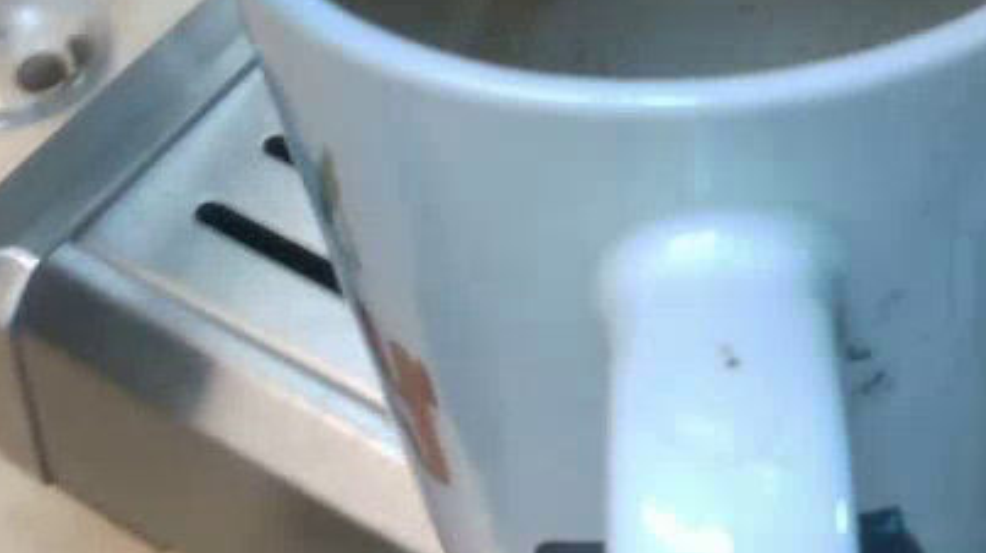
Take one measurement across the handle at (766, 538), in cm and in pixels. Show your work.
Real span: about 1.5 cm
Edge pixels: (609, 540), (854, 538)
Span in the image = sqrt((854 - 609)^2 + (540 - 538)^2) = 245 px
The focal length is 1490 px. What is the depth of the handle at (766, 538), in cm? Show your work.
Distance = focal length * real span / span in the image = 1490 * 1.5 / 245 = 9.1 cm
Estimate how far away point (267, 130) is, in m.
0.23
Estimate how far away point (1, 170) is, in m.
0.30
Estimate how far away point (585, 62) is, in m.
0.18
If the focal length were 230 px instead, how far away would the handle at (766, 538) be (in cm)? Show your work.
Distance = focal length * real span / span in the image = 230 * 1.5 / 245 = 1.4 cm
